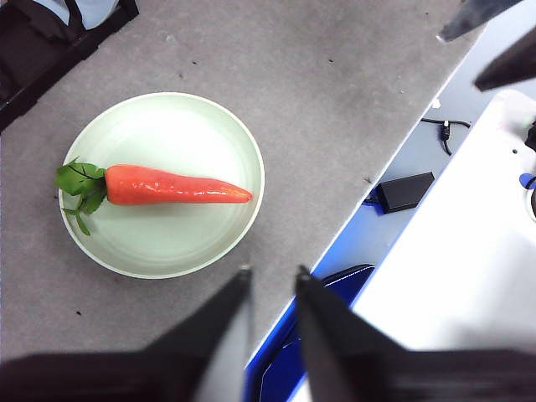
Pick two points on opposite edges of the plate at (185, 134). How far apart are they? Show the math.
Physical span ~ 19.8 cm
Opposite edges: (157, 278), (169, 93)
Span in pixels = sqrt((169 - 157)**2 + (278 - 93)**2) = 185 px
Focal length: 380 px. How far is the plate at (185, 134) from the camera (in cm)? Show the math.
Distance = focal length * physical span / span in pixels = 380 * 19.8 / 185 = 40.7 cm
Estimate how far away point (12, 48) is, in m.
0.439
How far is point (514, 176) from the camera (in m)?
0.414
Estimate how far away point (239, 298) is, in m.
0.103
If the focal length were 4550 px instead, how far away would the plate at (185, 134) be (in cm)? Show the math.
Distance = focal length * physical span / span in pixels = 4550 * 19.8 / 185 = 487.0 cm
